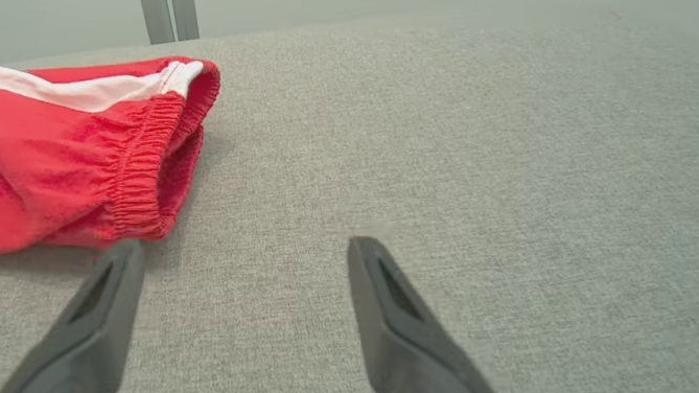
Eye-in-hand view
1. What's the distance to the spot at pixel 534,7 from the camera position? (Unit: inches) Number only.
19.1
2. Tell me the distance between the spot at pixel 601,9 and the spot at pixel 534,7. (Unit: inches) Number only.
2.1
3. Find out if the spot at pixel 692,308 is farther than 6 in from the camera
(yes/no)
Yes
4. What's the camera depth reading for the spot at pixel 363,95? (Unit: inches) Number only.
13.5
5. What's the range from the camera to the spot at pixel 320,133? (Unit: inches) Number only.
12.0
6. Calculate the distance from the spot at pixel 343,189 to the spot at pixel 692,308. (Unit: inches) Number only.
5.8
